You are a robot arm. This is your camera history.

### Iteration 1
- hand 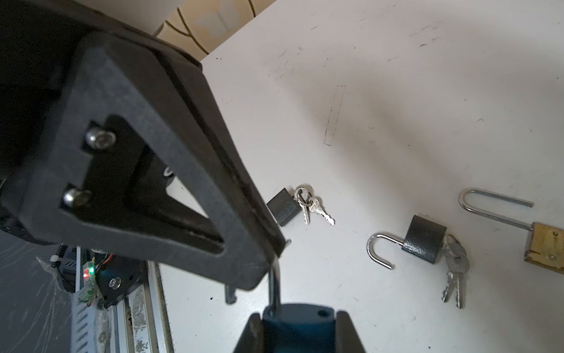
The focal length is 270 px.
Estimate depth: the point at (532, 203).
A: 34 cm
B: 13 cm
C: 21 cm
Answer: C

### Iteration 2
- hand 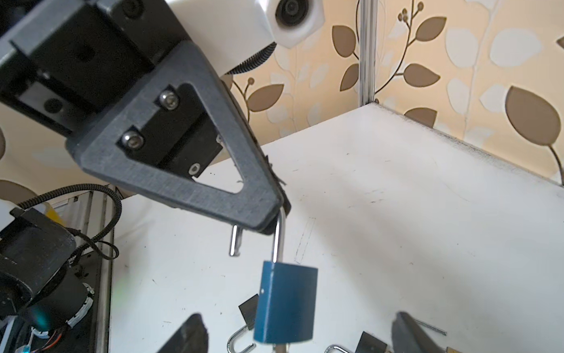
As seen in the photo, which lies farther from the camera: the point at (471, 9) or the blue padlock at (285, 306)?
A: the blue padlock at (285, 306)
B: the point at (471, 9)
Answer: B
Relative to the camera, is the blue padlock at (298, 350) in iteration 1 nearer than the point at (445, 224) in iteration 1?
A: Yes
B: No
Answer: A
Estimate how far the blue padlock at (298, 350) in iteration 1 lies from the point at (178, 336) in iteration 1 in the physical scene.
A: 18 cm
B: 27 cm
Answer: B
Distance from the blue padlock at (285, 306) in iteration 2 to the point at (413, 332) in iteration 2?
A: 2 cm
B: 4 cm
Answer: B
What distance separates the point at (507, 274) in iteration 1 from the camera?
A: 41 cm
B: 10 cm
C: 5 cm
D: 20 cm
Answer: D
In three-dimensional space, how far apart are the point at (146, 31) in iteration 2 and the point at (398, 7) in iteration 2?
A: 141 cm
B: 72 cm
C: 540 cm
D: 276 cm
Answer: B
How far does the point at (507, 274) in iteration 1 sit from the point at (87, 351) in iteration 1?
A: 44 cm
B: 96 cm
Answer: A
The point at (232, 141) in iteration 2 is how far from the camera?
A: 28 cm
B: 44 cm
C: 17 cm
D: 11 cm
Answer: D
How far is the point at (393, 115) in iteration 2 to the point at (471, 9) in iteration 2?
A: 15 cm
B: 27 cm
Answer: B
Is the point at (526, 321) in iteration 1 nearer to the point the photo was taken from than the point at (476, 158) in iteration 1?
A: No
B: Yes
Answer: B
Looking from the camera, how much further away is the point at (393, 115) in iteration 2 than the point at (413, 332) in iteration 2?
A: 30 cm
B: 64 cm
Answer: B
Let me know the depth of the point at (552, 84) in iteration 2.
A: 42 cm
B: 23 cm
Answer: A
